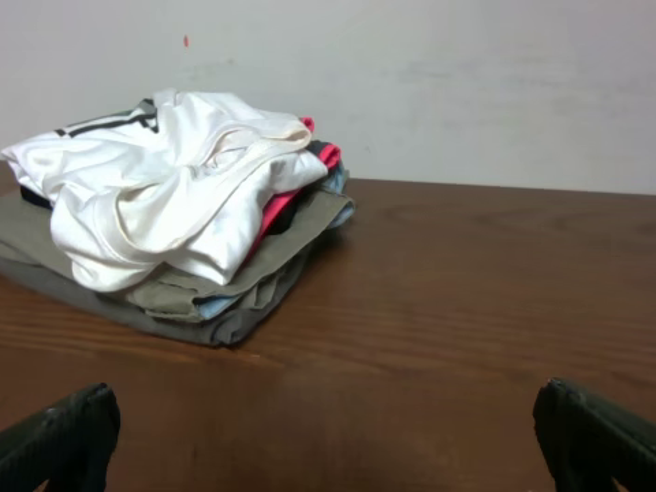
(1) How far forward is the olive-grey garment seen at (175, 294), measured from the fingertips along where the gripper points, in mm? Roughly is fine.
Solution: 178 mm
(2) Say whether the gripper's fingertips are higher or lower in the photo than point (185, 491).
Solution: higher
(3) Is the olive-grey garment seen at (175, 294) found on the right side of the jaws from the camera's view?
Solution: no
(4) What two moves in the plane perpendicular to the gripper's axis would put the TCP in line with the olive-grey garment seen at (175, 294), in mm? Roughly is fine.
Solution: left 101 mm; down 85 mm
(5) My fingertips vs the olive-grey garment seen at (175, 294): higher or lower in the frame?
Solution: lower
